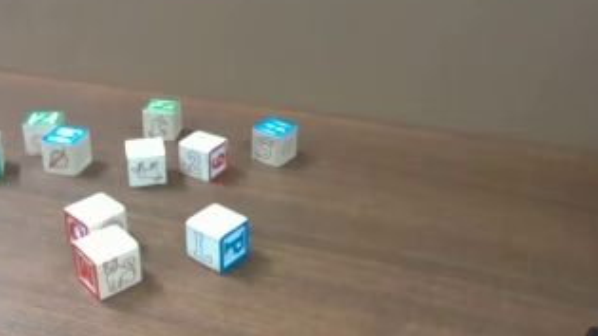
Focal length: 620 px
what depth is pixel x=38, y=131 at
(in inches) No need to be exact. 21 in
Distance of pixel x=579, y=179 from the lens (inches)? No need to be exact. 21 in
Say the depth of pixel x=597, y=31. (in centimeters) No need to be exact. 55 cm
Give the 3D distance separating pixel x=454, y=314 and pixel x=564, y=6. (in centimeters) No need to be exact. 32 cm
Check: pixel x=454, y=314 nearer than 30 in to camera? yes
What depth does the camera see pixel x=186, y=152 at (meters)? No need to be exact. 0.51 m
